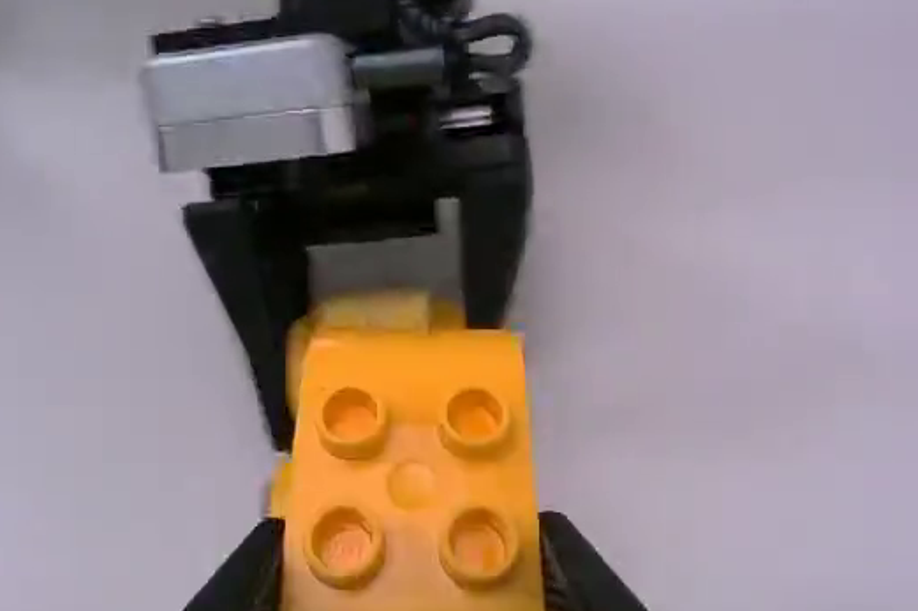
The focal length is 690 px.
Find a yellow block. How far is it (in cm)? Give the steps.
Location: (414, 610)
Endpoints: (288, 523), (536, 523)
Size in the image = 536 - 288 = 248 px
True size ≈ 3.1 cm
Distance from the camera = focal length * true size / size in the image = 690 * 3.1 / 248 = 8.6 cm
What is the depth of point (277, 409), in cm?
21.0
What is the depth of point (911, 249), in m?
0.256
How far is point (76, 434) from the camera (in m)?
0.238
